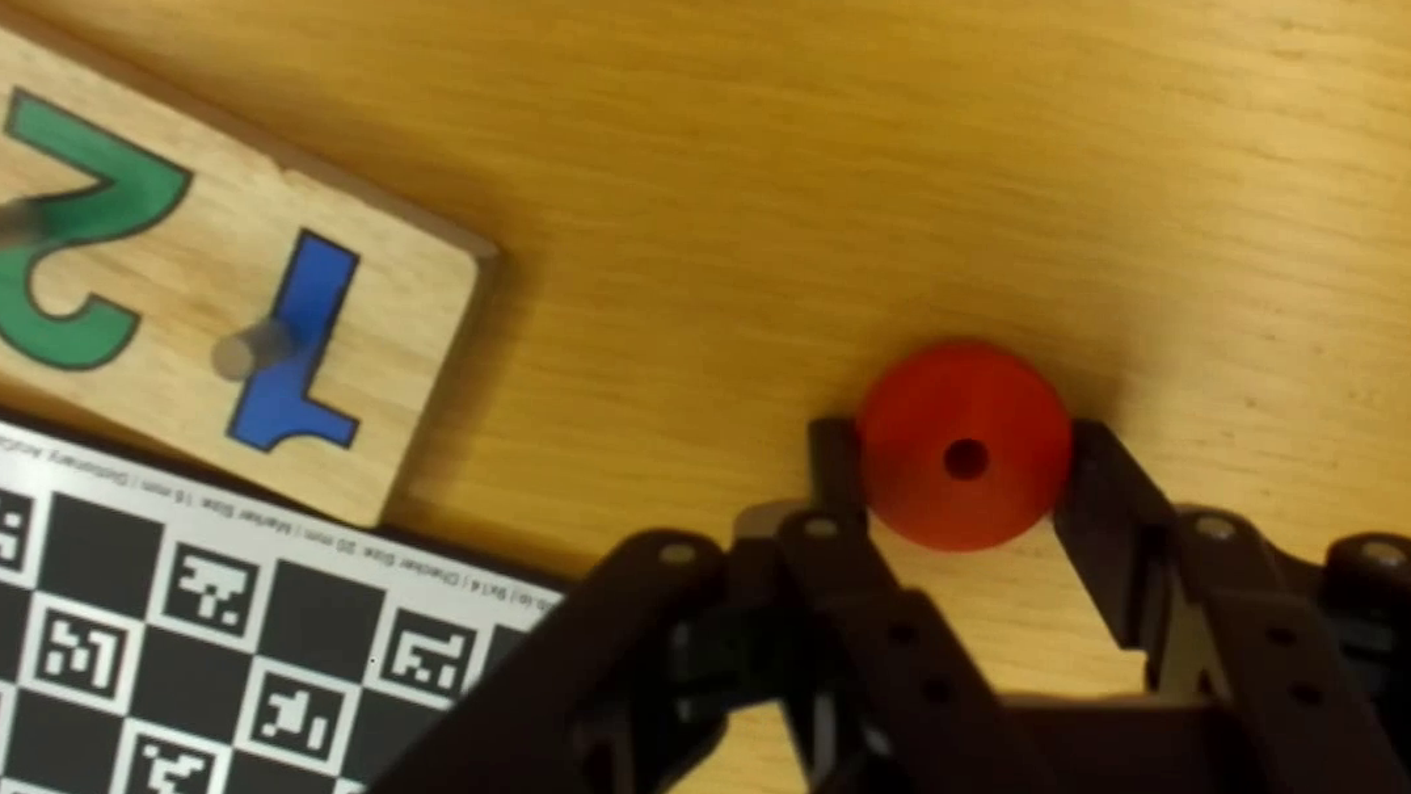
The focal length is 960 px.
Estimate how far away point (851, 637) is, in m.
0.096
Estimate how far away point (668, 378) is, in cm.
16.8
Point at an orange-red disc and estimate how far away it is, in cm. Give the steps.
Pixel: (964, 424)
Endpoints: (953, 339), (980, 548)
Apparent size = √((980 − 953)² + (548 − 339)²) = 211 px
Physical size ≈ 3.6 cm
Distance from the camera = focal length × physical size / apparent size = 960 × 3.6 / 211 = 16.4 cm
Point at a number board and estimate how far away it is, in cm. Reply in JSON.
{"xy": [232, 213], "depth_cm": 15.0}
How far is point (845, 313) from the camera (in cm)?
16.3
